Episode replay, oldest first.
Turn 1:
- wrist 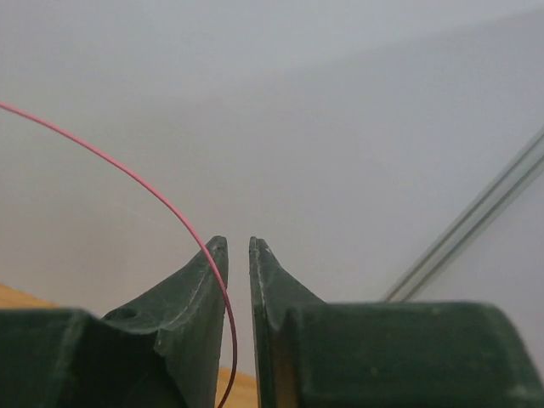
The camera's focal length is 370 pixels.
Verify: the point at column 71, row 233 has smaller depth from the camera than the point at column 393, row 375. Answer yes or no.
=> no
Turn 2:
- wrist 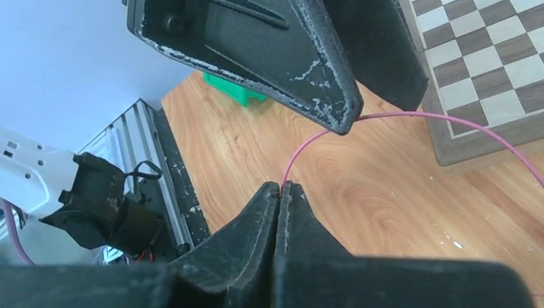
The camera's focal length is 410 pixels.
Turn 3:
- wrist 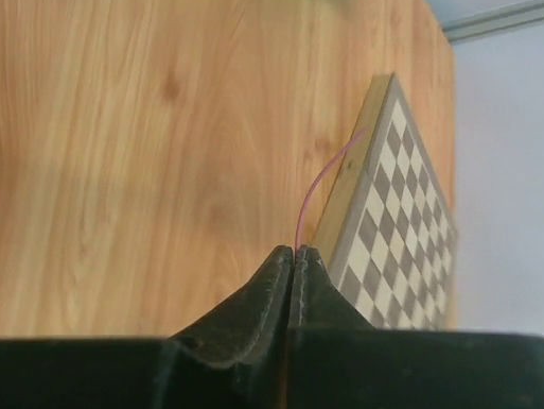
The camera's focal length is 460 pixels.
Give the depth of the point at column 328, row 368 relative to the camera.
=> 3.2 cm
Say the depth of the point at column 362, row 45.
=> 47.2 cm
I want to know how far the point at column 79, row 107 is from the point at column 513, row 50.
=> 73.9 cm
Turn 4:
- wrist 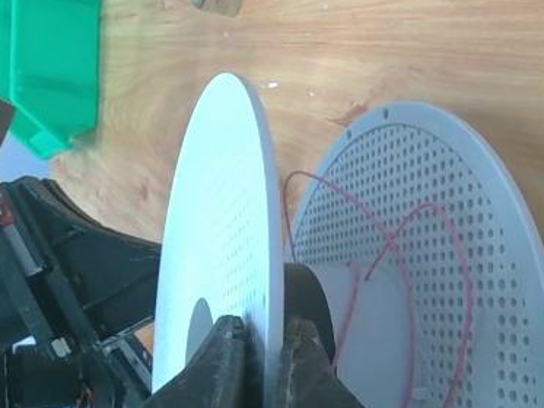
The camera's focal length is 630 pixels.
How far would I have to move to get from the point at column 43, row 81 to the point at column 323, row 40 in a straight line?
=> 37.0 cm
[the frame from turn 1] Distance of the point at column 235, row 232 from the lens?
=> 59.1 cm
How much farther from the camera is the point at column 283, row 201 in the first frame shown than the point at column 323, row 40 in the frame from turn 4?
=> 27.3 cm
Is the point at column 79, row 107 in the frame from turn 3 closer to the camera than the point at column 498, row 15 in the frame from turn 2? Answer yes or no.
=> yes
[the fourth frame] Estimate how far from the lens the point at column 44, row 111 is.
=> 58.7 cm
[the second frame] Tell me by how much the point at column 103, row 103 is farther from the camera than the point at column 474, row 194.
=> 39.7 cm
